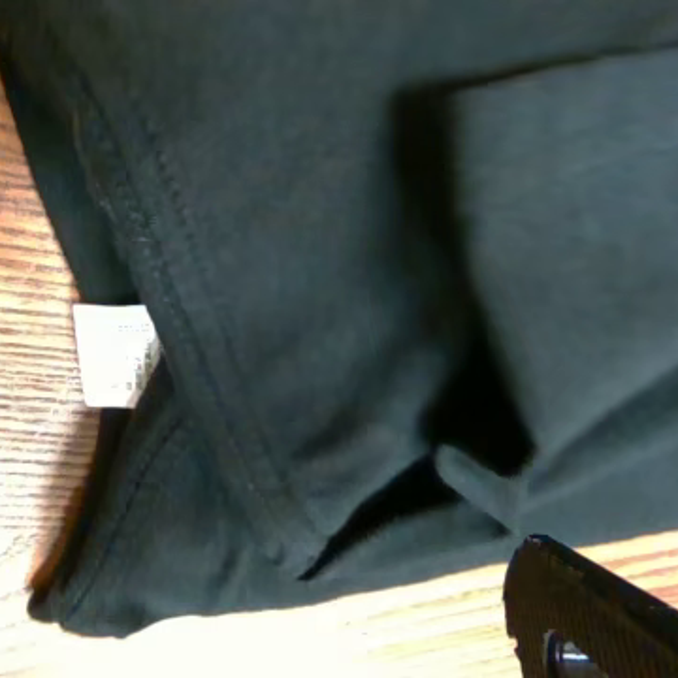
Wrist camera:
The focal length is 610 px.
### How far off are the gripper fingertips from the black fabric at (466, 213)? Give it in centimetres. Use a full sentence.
The distance from the fingertips to the black fabric at (466, 213) is 10.0 centimeters.

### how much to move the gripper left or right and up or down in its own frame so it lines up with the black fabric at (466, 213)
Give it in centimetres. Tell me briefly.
Shift 5.4 centimeters right and 3.4 centimeters up.

